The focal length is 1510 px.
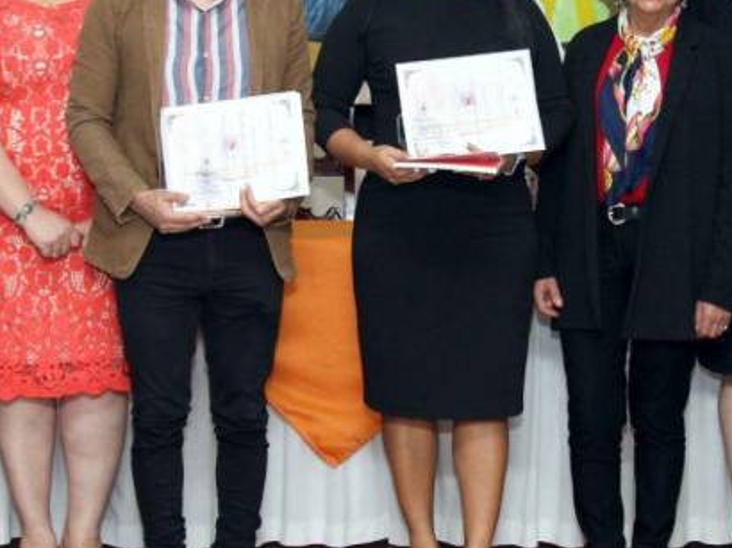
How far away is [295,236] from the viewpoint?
3828mm

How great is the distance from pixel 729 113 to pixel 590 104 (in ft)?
0.98

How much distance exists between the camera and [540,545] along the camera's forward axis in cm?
401

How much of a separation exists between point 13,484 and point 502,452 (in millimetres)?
1118

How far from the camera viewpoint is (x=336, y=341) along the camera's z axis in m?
3.76

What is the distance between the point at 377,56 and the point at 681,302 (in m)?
0.84

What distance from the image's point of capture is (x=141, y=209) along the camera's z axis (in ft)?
10.1

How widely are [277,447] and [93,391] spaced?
0.67 m

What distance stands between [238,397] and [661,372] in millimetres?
935

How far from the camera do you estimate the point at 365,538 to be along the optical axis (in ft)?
13.1

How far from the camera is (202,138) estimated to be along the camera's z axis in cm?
307

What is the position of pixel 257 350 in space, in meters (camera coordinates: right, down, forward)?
(-0.23, 0.17, 3.27)

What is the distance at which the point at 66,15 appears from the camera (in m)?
3.24

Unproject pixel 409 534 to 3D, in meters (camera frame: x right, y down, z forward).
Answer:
(0.10, 0.60, 3.54)

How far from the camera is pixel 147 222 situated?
3.12 meters

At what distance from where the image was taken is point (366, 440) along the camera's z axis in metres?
3.84

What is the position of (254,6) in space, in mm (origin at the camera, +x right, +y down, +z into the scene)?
(-240, -575, 3205)

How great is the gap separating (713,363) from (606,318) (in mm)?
367
